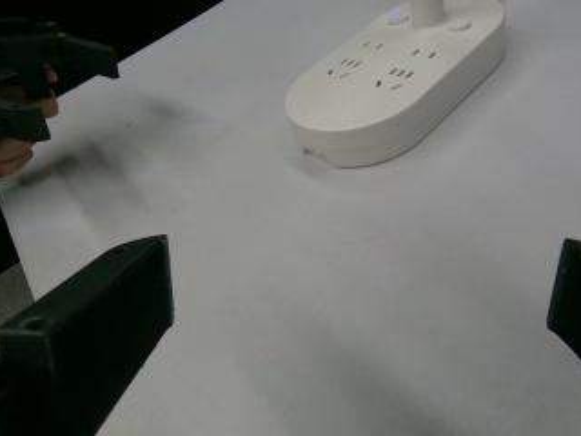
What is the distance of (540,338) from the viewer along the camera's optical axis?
0.475 feet

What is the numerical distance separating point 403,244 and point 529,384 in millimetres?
81

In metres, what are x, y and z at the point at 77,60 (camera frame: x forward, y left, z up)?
(0.325, 0.169, 0.125)

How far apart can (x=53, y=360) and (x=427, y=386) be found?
13.3cm

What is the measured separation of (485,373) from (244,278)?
12.6 centimetres

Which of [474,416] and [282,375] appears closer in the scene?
[474,416]

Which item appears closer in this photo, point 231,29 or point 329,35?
point 329,35

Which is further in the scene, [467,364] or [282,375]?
[282,375]

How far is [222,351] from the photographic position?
19.3 centimetres

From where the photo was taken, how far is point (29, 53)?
1.027ft

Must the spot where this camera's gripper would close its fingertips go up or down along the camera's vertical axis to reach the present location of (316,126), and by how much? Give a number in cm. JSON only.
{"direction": "up", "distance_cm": 6.1}

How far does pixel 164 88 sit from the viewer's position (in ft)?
1.43

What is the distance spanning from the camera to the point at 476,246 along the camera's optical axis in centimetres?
18.0

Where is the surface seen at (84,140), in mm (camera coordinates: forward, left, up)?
(408, 204, 77)

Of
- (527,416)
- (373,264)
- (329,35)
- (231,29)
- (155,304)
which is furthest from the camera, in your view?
(231,29)

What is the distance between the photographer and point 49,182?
373mm

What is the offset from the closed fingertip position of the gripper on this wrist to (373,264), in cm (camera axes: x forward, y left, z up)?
(8.3, -2.4, -1.7)

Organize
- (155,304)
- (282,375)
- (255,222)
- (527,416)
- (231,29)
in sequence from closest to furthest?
(155,304) → (527,416) → (282,375) → (255,222) → (231,29)

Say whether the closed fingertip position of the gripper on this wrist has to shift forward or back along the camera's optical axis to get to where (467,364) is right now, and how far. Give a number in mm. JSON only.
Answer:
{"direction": "forward", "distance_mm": 37}

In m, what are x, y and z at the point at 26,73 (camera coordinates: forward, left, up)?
(0.318, 0.203, 0.111)

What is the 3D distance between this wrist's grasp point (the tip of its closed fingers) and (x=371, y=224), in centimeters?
10.4

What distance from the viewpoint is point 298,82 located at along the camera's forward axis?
27.7 cm

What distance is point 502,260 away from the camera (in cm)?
17.1

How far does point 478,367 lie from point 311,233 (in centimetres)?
10.9

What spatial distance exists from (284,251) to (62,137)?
1.095ft

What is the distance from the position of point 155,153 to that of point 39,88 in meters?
0.10

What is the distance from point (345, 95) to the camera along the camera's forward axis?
24.6 cm
